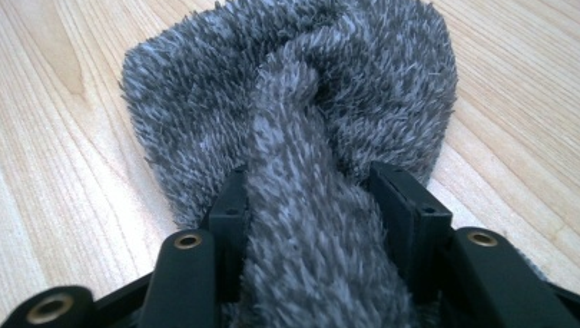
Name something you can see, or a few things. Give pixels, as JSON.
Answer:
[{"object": "grey cloth", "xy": [301, 100]}]

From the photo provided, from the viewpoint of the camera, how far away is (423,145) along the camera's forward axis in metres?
0.10

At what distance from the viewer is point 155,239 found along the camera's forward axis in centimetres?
11.3

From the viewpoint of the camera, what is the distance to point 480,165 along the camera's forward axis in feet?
0.42

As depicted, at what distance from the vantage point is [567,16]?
168mm

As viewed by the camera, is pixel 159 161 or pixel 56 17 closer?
pixel 159 161

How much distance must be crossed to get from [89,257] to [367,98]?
0.11m

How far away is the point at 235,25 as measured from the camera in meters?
0.10

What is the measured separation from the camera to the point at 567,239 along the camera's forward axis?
0.380 ft

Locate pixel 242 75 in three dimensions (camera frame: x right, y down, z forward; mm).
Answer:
(-16, -30, 104)

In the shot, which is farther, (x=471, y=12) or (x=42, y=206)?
(x=471, y=12)

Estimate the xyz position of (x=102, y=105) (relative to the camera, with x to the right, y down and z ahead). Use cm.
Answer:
(-8.4, -2.6, 13.8)

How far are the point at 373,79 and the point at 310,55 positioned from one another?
22 mm

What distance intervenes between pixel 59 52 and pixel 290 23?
0.12 metres

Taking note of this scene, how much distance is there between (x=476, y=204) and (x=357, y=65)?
7.3cm

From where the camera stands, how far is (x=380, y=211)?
8.2 cm

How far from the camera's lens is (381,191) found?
8.2cm

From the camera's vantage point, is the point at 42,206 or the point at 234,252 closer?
the point at 234,252
